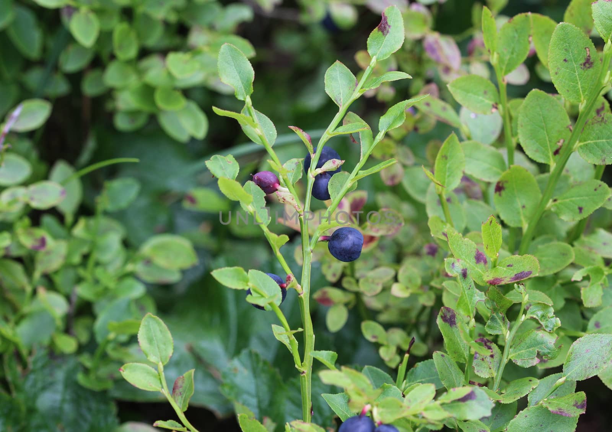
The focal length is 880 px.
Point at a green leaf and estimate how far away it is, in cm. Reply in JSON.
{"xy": [573, 62], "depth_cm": 19.7}
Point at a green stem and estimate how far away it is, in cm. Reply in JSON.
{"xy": [308, 250], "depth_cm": 18.5}
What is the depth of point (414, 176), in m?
0.256
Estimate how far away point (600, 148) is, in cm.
20.0
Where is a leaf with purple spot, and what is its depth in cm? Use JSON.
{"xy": [453, 334], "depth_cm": 18.8}
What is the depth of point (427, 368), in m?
0.200
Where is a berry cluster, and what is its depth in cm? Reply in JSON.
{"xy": [323, 176], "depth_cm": 19.4}
